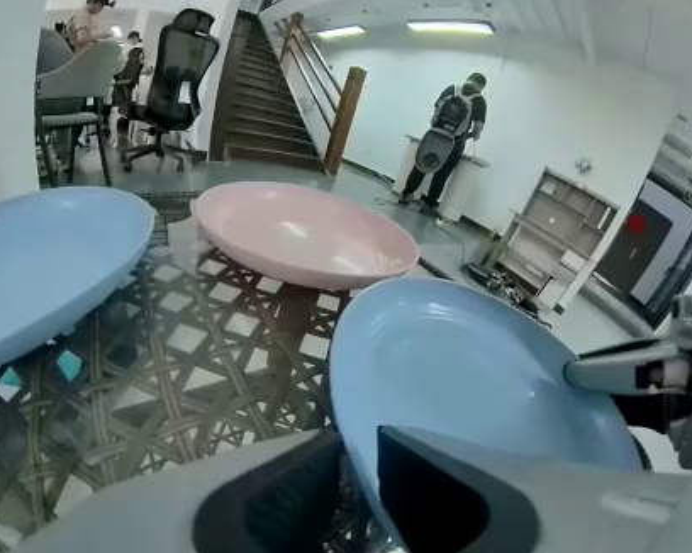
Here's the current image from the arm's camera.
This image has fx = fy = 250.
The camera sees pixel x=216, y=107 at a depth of six feet.
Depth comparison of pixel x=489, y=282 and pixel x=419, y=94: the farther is pixel x=419, y=94.
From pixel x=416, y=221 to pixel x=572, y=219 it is six feet.
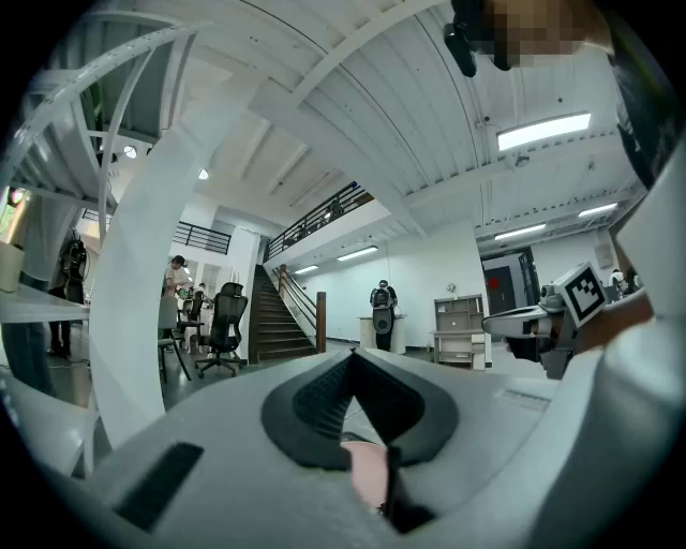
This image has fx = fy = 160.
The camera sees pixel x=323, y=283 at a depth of seventeen feet.
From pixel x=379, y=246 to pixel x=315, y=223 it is six feet.
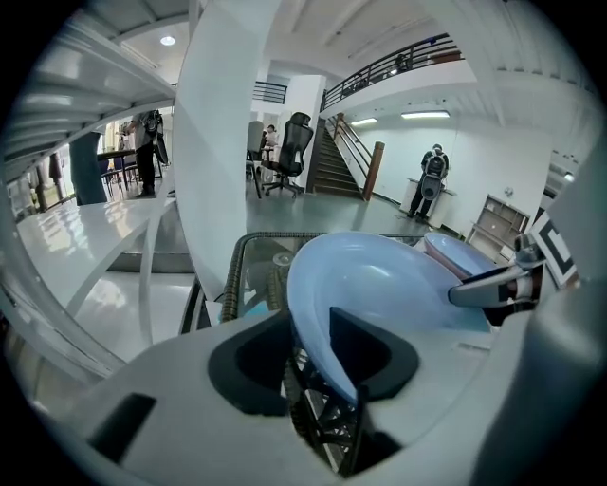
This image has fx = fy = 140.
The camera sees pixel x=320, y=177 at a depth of nine feet.
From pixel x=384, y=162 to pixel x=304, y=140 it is ten feet.
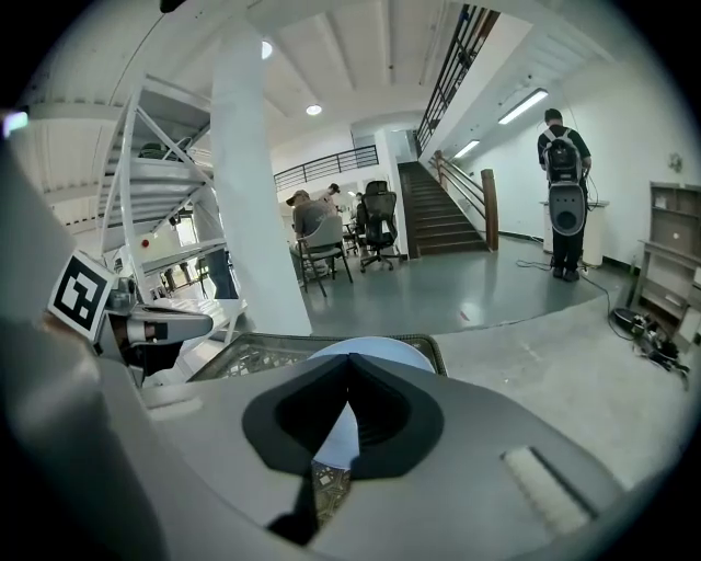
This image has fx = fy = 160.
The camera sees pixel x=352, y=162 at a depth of eighteen feet.
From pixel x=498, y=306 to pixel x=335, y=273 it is seven feet.
